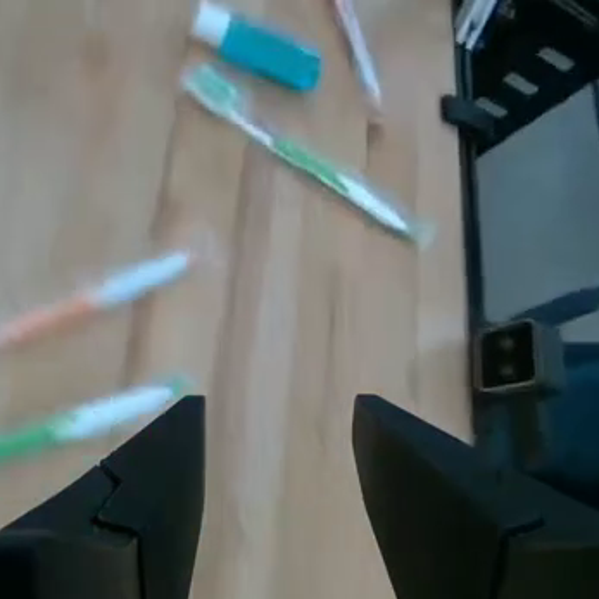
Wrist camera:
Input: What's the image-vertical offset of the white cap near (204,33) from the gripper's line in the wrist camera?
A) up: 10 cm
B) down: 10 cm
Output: A) up: 10 cm
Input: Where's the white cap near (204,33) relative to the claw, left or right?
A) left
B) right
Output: A) left
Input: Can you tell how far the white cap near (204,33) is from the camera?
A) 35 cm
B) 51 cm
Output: A) 35 cm
